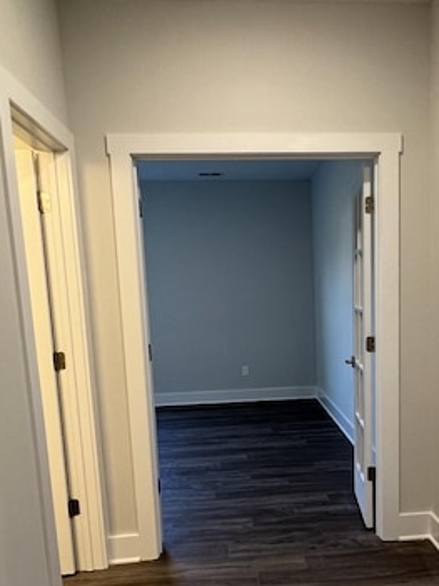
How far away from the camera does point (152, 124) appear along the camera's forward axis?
2897mm

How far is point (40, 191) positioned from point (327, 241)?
364 cm

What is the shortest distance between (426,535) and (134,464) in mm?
1605

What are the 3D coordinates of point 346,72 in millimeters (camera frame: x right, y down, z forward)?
(631, -1016, 2883)

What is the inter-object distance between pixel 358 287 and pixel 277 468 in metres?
1.69

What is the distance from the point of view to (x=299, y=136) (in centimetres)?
285

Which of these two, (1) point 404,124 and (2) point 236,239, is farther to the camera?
(2) point 236,239

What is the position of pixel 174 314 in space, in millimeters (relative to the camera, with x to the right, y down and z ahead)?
(-478, 320, 6883)

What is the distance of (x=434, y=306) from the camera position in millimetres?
2792

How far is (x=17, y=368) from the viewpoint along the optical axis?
1987 mm

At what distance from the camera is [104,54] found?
9.57 feet

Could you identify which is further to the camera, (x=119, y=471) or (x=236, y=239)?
(x=236, y=239)

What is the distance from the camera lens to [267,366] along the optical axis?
685 centimetres

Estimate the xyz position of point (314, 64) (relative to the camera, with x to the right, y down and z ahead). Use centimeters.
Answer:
(48, -104, 288)

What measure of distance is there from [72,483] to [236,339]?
4226 mm

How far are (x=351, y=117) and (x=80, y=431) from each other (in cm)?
199

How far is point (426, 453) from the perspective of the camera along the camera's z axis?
9.31ft

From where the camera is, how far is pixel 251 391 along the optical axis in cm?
685

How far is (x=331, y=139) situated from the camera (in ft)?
9.35

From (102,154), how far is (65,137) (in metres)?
0.21

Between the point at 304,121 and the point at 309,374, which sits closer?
the point at 304,121
